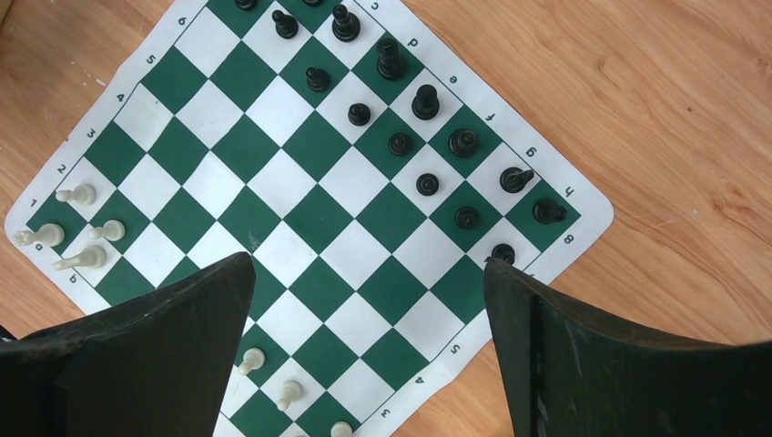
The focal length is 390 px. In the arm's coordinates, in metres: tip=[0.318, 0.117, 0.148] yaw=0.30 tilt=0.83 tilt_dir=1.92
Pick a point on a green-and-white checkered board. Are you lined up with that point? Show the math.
Green-and-white checkered board: pixel (226, 159)
Spot straight below the gripper: (386, 232)
Error right in the picture ≈ -0.117 m
Error up in the picture ≈ 0.054 m
Picture right, in the arm's axes = (cos(yaw), sin(yaw)) = (cos(0.30), sin(0.30)) = (0.955, 0.296)
Picture up, in the arm's axes = (-sin(yaw), cos(yaw)) = (-0.296, 0.955)
Move = error right * picture right + error up * picture up = -0.117 * (0.955, 0.296) + 0.054 * (-0.296, 0.955) = (-0.128, 0.017) m
Goal = tip + move = (0.318, 0.117) + (-0.128, 0.017) = (0.190, 0.134) m
Distance to move = sqrt((-0.128)^2 + 0.017^2) = 0.129 m
Lined up (within 0.02 m)? 0.129 >= 0.02, so no
